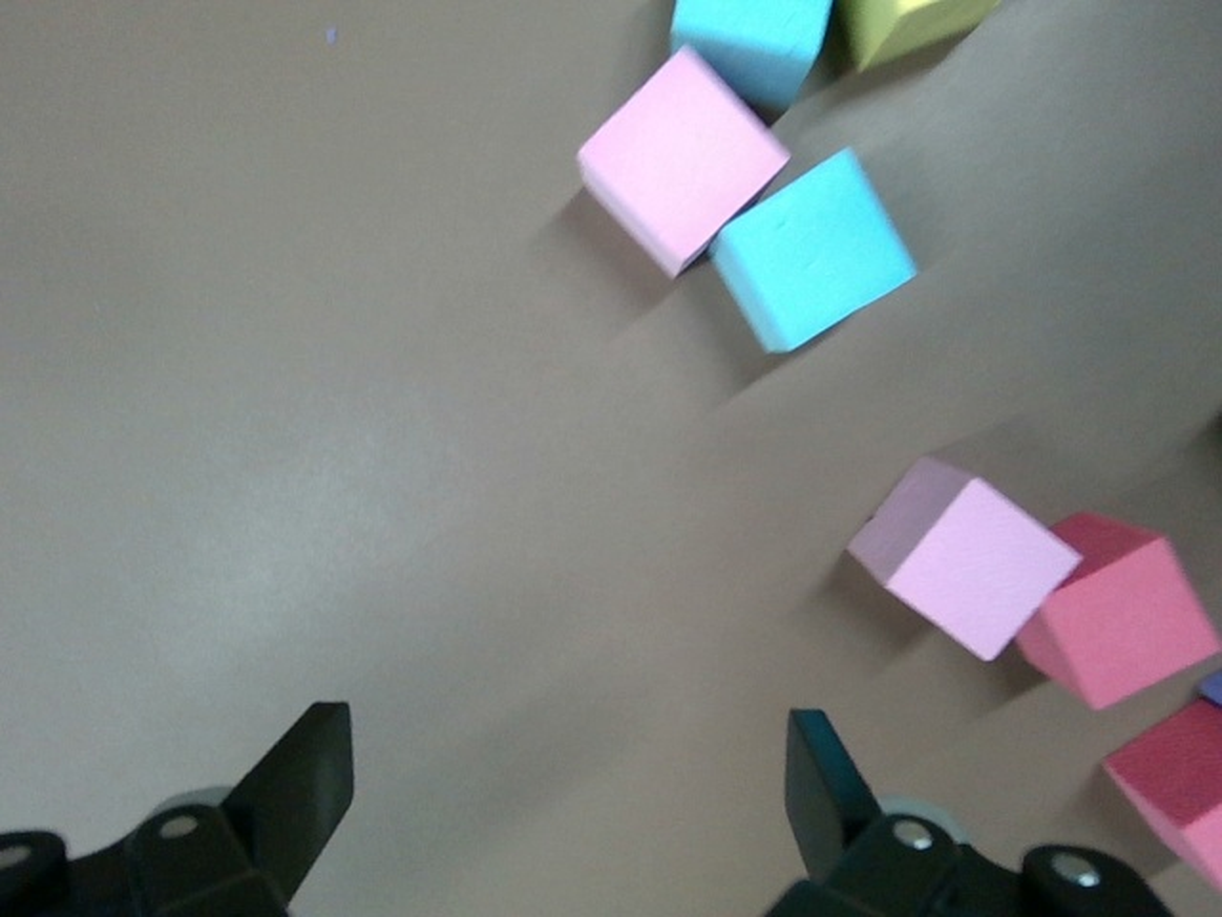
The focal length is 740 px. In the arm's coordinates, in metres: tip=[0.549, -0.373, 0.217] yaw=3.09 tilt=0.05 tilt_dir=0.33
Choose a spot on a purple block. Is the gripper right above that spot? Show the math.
Purple block: at (951, 549)
Where the gripper would land: (618, 540)
Offset right in the picture ≈ 0.145 m
Offset up in the picture ≈ 0.007 m
Picture right, in the arm's axes = (cos(yaw), sin(yaw)) = (cos(3.09), sin(3.09)) = (-0.999, 0.052)
Picture up, in the arm's axes = (-sin(yaw), cos(yaw)) = (-0.052, -0.999)
Move = offset right × picture right + offset up × picture up = 0.145 × (-0.999, 0.052) + 0.007 × (-0.052, -0.999) = (-0.145, 0.001) m
Goal = tip + move = (0.549, -0.373) + (-0.145, 0.001) = (0.404, -0.372) m
Length of the move = √((-0.145)² + 0.001²) = 0.145 m
Lined up (within 0.02 m)? 0.145 ≥ 0.02, so no
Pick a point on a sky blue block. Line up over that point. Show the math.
Sky blue block: at (816, 249)
Where the gripper would land: (618, 540)
Offset right in the picture ≈ 0.087 m
Offset up in the picture ≈ 0.134 m
Picture right, in the arm's axes = (cos(yaw), sin(yaw)) = (cos(3.09), sin(3.09)) = (-0.999, 0.052)
Picture up, in the arm's axes = (-sin(yaw), cos(yaw)) = (-0.052, -0.999)
Move = offset right × picture right + offset up × picture up = 0.087 × (-0.999, 0.052) + 0.134 × (-0.052, -0.999) = (-0.094, -0.129) m
Goal = tip + move = (0.549, -0.373) + (-0.094, -0.129) = (0.455, -0.502) m
Length of the move = √((-0.094)² + (-0.129)²) = 0.160 m
Lined up already (within 0.02 m)? 0.160 ≥ 0.02, so no
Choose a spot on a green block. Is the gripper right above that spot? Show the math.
Green block: at (884, 29)
Where the gripper would land: (618, 540)
Offset right in the picture ≈ 0.120 m
Offset up in the picture ≈ 0.225 m
Picture right, in the arm's axes = (cos(yaw), sin(yaw)) = (cos(3.09), sin(3.09)) = (-0.999, 0.052)
Picture up, in the arm's axes = (-sin(yaw), cos(yaw)) = (-0.052, -0.999)
Move = offset right × picture right + offset up × picture up = 0.120 × (-0.999, 0.052) + 0.225 × (-0.052, -0.999) = (-0.132, -0.219) m
Goal = tip + move = (0.549, -0.373) + (-0.132, -0.219) = (0.417, -0.592) m
Length of the move = √((-0.132)² + (-0.219)²) = 0.256 m
Lined up (within 0.02 m)? 0.256 ≥ 0.02, so no
